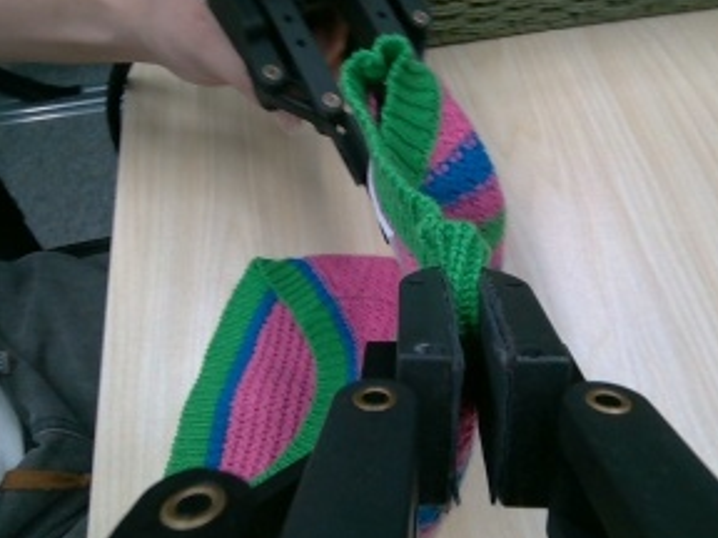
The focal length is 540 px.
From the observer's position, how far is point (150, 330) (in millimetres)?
292

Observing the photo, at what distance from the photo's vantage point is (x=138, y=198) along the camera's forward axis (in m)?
0.337

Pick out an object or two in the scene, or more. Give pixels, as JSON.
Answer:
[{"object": "sock", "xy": [290, 359]}]

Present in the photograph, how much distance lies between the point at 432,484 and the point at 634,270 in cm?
24.6

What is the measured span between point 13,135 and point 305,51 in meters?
1.263

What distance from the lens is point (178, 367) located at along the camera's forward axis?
28.0cm

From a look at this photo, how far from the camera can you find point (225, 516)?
5.5 cm

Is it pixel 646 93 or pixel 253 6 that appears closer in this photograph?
pixel 253 6

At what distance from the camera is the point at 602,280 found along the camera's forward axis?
0.277 metres

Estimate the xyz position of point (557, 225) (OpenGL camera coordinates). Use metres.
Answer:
(0.111, 0.025, -0.296)

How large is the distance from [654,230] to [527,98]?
0.392 feet

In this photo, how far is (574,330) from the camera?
0.869ft

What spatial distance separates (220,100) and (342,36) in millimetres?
167

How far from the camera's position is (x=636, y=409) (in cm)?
6.4

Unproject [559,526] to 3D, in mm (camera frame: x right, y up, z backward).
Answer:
(27, -35, -70)

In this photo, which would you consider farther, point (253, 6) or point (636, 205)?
point (636, 205)

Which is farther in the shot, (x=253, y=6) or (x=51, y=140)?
(x=51, y=140)

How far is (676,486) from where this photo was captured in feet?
0.168
